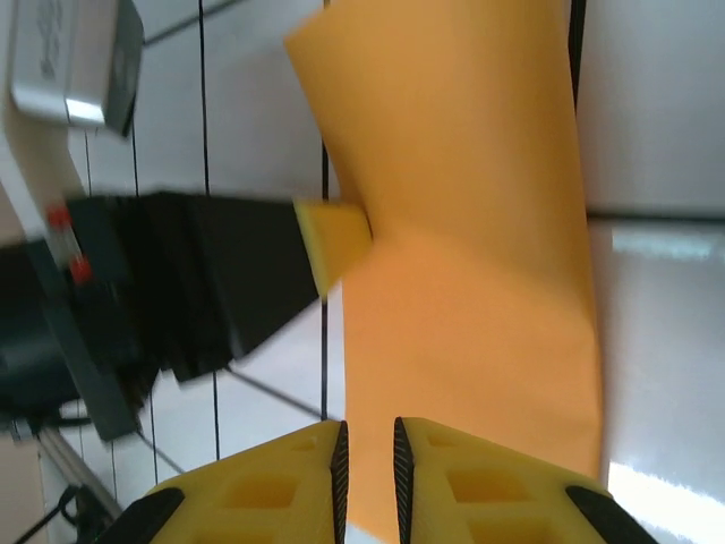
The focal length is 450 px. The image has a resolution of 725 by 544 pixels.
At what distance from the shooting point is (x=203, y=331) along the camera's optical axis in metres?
0.149

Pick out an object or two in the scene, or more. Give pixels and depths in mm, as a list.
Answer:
- sheet [465,306]: 156 mm

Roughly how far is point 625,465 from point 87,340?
151 millimetres

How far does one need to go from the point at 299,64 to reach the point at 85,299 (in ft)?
0.392

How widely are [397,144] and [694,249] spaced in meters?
0.095

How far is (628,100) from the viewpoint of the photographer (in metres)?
0.116

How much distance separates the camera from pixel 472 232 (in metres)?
0.148

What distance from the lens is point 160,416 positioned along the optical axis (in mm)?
347

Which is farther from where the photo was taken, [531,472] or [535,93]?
[535,93]

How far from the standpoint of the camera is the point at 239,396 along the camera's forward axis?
0.263m

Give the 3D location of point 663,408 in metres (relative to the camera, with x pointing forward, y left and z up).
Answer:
(0.119, -0.081, -0.035)

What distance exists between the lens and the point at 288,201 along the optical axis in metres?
0.146

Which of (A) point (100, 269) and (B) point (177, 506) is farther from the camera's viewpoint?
(A) point (100, 269)

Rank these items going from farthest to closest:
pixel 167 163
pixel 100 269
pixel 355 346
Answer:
pixel 167 163 > pixel 355 346 > pixel 100 269

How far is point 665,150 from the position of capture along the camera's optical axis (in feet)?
0.368

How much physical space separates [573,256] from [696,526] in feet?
0.254

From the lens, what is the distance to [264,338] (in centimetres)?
14.9

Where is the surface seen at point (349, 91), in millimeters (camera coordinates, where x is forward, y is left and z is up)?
(166, 5, 69)
